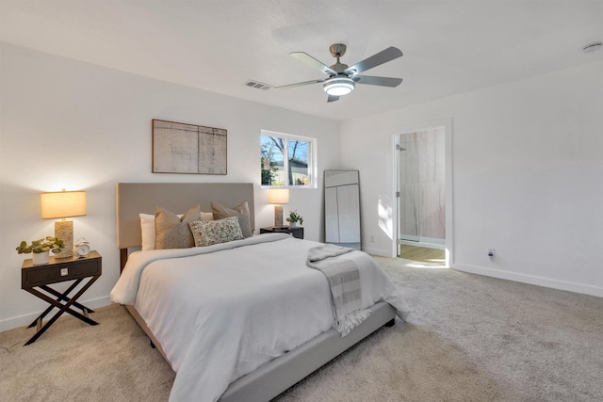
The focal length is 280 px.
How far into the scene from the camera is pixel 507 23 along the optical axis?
7.73 feet

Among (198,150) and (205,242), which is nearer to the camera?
(205,242)

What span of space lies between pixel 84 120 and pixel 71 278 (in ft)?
5.32

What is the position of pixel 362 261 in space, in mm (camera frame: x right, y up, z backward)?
(532, -528, -2477)

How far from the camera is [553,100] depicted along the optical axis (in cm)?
346

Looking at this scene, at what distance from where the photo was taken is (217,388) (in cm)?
140

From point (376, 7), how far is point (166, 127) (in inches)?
106

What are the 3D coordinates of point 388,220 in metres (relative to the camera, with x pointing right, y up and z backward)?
(1.59, -0.36, -5.16)

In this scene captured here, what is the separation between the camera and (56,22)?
89.8 inches

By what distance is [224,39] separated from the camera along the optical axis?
8.34 ft

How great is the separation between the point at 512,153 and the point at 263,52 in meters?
3.46

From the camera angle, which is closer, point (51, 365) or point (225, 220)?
point (51, 365)

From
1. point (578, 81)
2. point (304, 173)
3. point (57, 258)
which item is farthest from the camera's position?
point (304, 173)

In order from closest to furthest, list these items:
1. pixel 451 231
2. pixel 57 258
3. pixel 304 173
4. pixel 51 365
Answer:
pixel 51 365 → pixel 57 258 → pixel 451 231 → pixel 304 173

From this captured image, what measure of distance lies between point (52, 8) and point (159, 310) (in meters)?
2.36

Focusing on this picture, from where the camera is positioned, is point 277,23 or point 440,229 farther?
point 440,229

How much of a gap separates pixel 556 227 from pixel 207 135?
15.1 ft

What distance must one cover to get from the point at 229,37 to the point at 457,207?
12.6 ft

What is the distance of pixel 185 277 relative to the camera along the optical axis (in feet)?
6.57

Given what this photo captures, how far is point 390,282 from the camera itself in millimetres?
2604

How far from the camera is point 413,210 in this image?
260 inches

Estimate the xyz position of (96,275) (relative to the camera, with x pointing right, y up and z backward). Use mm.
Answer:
(-1940, -705, -2680)

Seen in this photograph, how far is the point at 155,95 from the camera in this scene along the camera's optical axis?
11.3ft
